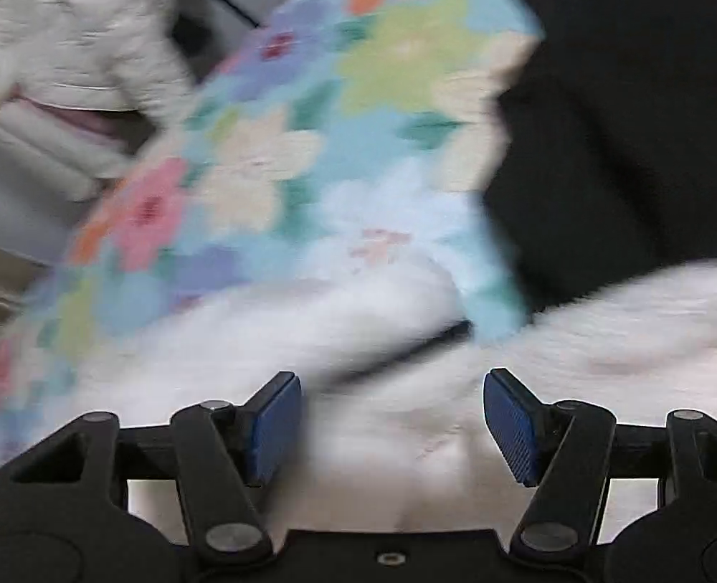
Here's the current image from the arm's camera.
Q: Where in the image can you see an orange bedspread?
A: The camera can't see the orange bedspread from here.
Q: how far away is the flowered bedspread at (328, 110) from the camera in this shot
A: Looks like 46 cm.
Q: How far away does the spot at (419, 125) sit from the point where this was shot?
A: I'd say 40 cm.
